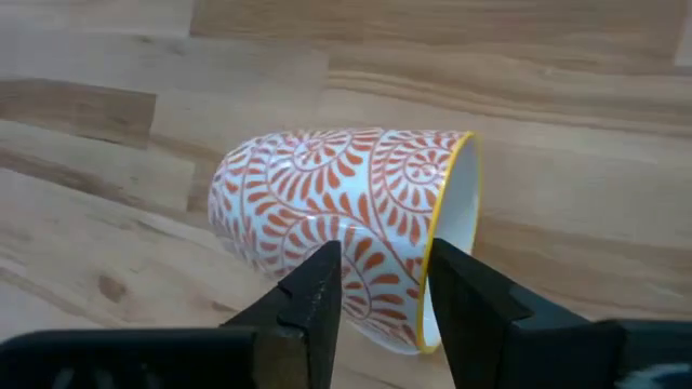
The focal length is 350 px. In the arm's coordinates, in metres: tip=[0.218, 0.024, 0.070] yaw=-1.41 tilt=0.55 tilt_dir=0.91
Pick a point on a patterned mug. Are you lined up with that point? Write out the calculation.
Patterned mug: at (371, 188)
Where the gripper would land: (386, 254)
Offset right in the picture ≈ -0.005 m
Offset up in the picture ≈ 0.020 m
Picture right, in the arm's axes = (cos(yaw), sin(yaw)) = (cos(-1.41), sin(-1.41)) = (0.160, -0.987)
Picture up, in the arm's axes = (-sin(yaw), cos(yaw)) = (0.987, 0.160)
Move = offset right · picture right + offset up · picture up = -0.005 · (0.160, -0.987) + 0.020 · (0.987, 0.160) = (0.019, 0.008) m
Target = tip + move = (0.218, 0.024) + (0.019, 0.008) = (0.237, 0.032) m
Distance to move = √(0.019² + 0.008²) = 0.021 m
Lined up (within 0.02 m)? 0.021 ≥ 0.02, so no
